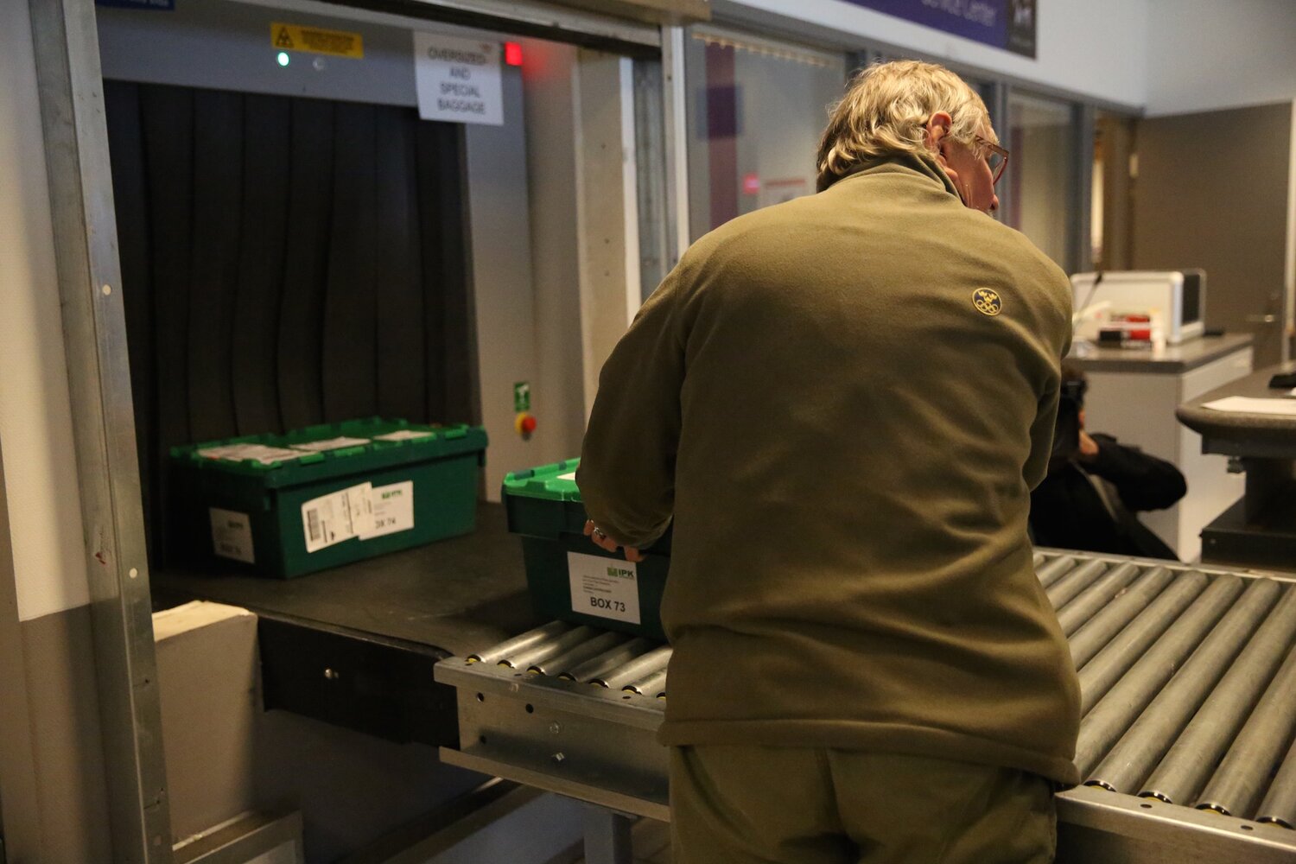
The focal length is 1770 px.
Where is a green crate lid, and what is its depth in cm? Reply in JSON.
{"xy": [329, 448], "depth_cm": 365.2}
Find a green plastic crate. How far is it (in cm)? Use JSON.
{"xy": [323, 493], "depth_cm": 361.2}
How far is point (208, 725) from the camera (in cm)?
330.8
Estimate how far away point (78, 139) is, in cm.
287.6
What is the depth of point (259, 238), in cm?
383.4
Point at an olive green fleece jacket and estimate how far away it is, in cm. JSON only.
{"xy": [847, 478], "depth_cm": 246.1}
